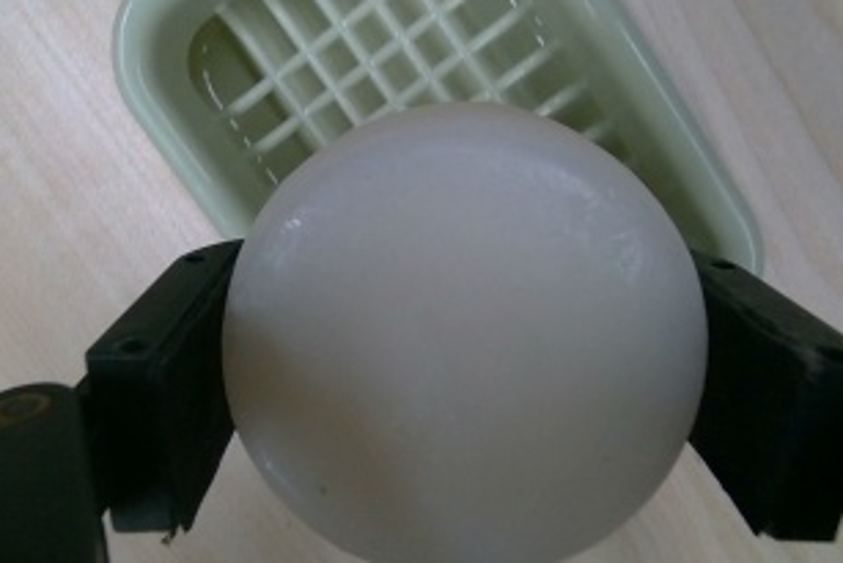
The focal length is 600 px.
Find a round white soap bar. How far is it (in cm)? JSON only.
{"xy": [465, 319], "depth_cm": 7.2}
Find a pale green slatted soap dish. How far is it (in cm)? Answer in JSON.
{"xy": [328, 15], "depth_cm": 13.0}
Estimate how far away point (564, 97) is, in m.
0.133
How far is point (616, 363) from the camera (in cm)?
7.2
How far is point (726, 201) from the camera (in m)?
0.113
